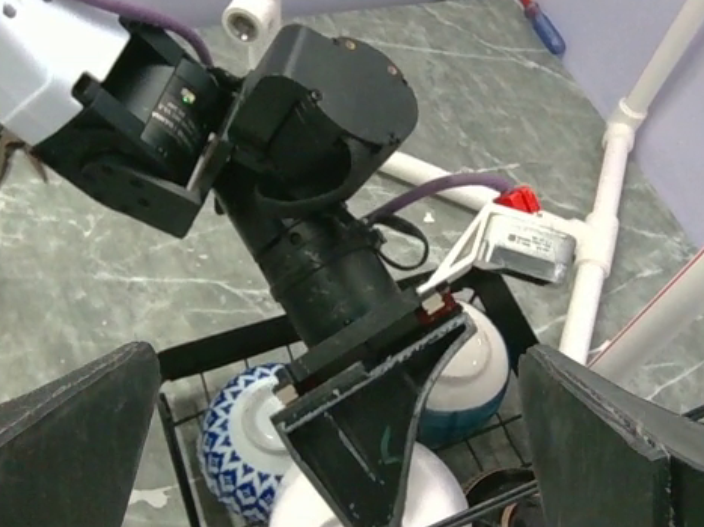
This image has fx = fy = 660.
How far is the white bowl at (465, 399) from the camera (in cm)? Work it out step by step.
True size ~ 9.7 cm
Opposite edges: (449, 443), (491, 322)
Size in pixels = sqrt((491 - 449)**2 + (443 - 322)**2) = 128 px
Distance = focal length * true size / size in pixels = 660 * 9.7 / 128 = 50.0 cm
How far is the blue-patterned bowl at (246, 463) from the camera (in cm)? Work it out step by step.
True size ~ 9.7 cm
Opposite edges: (236, 377), (252, 519)
Size in pixels = sqrt((252 - 236)**2 + (519 - 377)**2) = 143 px
Distance = focal length * true size / size in pixels = 660 * 9.7 / 143 = 44.8 cm
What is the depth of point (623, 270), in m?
0.66
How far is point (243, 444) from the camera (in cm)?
43.4
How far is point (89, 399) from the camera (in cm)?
11.4
